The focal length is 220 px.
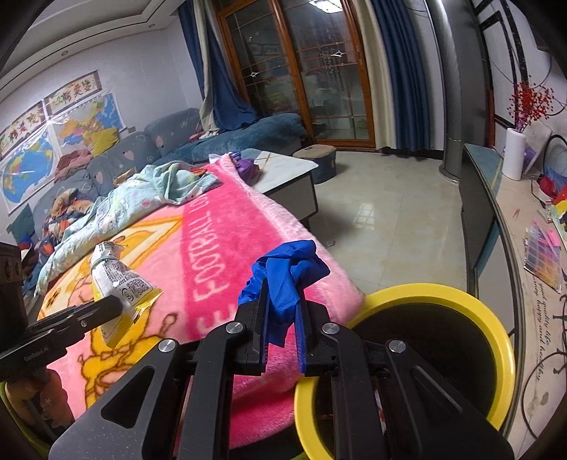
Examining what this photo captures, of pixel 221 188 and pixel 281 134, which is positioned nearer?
pixel 221 188

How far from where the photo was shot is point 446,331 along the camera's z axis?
0.734ft

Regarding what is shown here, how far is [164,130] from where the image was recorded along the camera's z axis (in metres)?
2.411

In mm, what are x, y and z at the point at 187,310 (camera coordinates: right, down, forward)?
(-120, 101, 248)

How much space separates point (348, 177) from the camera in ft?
5.471

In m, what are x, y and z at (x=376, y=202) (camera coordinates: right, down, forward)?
(0.617, -0.197, 1.318)

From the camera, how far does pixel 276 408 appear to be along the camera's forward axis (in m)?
0.178

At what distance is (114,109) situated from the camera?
193.8 centimetres

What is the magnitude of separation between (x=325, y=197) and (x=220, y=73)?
2134mm

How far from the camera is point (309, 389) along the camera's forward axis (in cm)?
18.7

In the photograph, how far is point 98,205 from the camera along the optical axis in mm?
603

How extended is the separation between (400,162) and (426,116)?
515 mm

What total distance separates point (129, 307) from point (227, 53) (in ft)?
10.179

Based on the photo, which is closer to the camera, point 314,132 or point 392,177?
point 392,177

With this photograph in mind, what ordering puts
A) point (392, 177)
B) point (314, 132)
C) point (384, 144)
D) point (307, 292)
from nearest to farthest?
1. point (307, 292)
2. point (392, 177)
3. point (384, 144)
4. point (314, 132)

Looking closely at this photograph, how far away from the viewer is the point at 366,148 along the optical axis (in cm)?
206.3

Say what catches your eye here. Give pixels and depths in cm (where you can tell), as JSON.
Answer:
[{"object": "trash bin", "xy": [493, 320]}, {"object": "crumpled blue glove", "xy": [287, 276], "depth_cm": 11.2}, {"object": "light blue printed cloth", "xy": [141, 197], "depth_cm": 54.9}]

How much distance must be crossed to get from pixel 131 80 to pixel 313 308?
3661 mm
